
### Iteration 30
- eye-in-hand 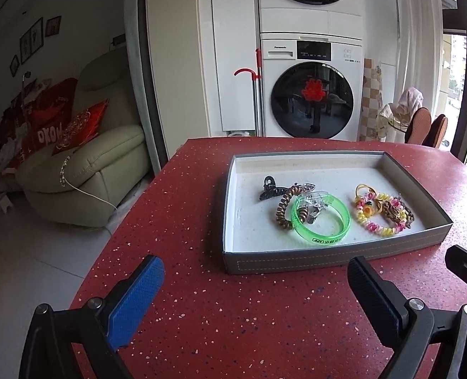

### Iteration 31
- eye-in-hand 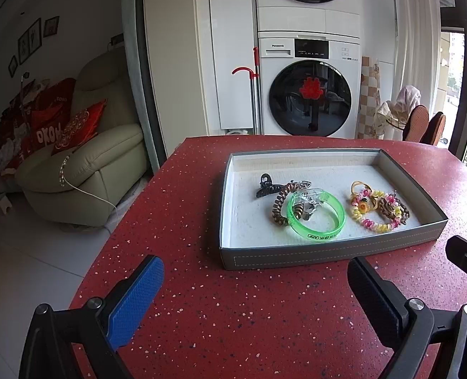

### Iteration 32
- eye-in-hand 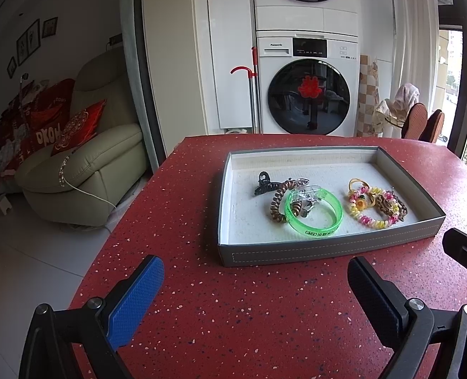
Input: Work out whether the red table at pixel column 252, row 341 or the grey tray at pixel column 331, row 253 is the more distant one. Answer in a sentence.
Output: Ranking the red table at pixel column 252, row 341 and the grey tray at pixel column 331, row 253 by depth, the farther comes out as the grey tray.
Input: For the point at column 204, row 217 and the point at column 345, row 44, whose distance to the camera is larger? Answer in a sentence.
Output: Seen from the camera, of the point at column 204, row 217 and the point at column 345, row 44 the further one is the point at column 345, row 44.
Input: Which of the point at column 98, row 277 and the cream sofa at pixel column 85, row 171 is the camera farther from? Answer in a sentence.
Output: Between the point at column 98, row 277 and the cream sofa at pixel column 85, row 171, the greater distance from the camera belongs to the cream sofa at pixel column 85, row 171.
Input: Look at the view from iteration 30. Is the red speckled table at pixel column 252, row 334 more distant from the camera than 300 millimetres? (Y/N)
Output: N.
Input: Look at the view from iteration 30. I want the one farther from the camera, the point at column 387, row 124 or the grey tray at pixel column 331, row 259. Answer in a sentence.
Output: Of the point at column 387, row 124 and the grey tray at pixel column 331, row 259, the more remote from the camera is the point at column 387, row 124.
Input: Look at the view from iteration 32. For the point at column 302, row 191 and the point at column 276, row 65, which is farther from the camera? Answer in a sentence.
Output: Out of the point at column 302, row 191 and the point at column 276, row 65, the one further from the camera is the point at column 276, row 65.
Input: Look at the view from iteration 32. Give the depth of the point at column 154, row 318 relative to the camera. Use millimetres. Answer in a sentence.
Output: Judging by eye, the point at column 154, row 318 is 181 millimetres from the camera.
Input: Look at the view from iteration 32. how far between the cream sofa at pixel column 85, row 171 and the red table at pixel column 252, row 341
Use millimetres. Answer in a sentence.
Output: From the cream sofa at pixel column 85, row 171 to the red table at pixel column 252, row 341 it is 919 millimetres.
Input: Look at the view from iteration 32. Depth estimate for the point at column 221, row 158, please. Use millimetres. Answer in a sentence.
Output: The estimated depth of the point at column 221, row 158 from the camera is 442 millimetres.
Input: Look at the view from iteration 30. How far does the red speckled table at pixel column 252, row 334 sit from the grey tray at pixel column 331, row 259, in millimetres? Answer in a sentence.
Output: distance from the grey tray at pixel column 331, row 259 to the red speckled table at pixel column 252, row 334 is roughly 105 millimetres
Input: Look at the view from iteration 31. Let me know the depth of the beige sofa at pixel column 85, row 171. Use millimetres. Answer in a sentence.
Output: Measured from the camera, the beige sofa at pixel column 85, row 171 is 774 millimetres away.
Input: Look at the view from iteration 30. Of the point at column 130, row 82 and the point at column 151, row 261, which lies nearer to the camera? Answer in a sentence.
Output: From the camera's viewpoint, the closer of the point at column 130, row 82 and the point at column 151, row 261 is the point at column 151, row 261.
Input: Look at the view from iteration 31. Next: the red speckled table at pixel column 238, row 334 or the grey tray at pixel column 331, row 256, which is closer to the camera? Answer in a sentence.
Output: The red speckled table at pixel column 238, row 334 and the grey tray at pixel column 331, row 256 differ in depth, and the closer of them is the red speckled table.
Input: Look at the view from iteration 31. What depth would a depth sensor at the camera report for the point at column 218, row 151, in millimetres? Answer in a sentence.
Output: From where the picture was taken, the point at column 218, row 151 is about 474 millimetres away.
